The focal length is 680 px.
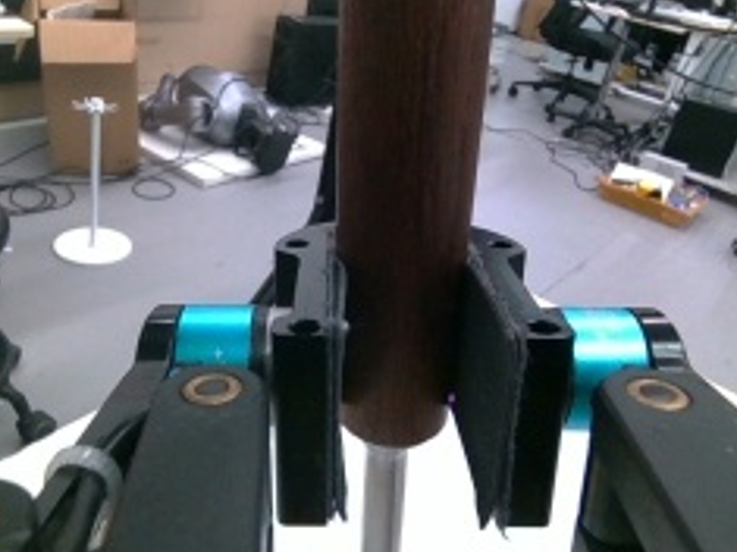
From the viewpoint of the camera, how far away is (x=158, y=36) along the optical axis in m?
2.817

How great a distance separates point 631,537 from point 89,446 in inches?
2.26

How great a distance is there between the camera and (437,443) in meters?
0.540

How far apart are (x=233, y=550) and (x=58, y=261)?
1.918m

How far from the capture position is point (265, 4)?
10.631 feet

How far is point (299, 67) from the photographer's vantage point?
129.24 inches

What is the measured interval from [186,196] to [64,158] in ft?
1.408

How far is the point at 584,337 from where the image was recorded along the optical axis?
8.4 centimetres

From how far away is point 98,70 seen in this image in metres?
2.040

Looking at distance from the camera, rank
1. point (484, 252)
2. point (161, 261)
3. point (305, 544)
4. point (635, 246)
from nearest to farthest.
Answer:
point (484, 252) < point (305, 544) < point (161, 261) < point (635, 246)

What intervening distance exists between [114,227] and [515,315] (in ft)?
6.786

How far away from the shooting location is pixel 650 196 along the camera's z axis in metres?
3.013

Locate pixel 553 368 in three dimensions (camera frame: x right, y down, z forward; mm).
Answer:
(21, 10, 79)

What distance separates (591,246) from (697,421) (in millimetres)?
2660

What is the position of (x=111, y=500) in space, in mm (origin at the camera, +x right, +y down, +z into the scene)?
(-24, 21, 62)

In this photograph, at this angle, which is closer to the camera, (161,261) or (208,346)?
(208,346)

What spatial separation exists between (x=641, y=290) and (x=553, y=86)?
95.73 inches

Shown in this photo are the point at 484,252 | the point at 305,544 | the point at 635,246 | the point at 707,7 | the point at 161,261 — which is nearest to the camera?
the point at 484,252

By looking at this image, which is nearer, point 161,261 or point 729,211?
point 161,261

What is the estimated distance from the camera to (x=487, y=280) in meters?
0.092

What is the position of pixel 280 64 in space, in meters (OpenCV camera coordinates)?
(-0.434, -1.038, 3.283)

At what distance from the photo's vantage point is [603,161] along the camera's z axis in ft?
11.777

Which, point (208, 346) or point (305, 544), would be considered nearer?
point (208, 346)
